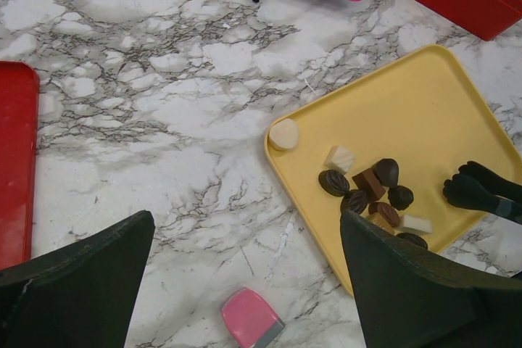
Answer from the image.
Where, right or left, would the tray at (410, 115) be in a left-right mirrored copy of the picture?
left
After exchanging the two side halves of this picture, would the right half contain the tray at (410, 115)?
no
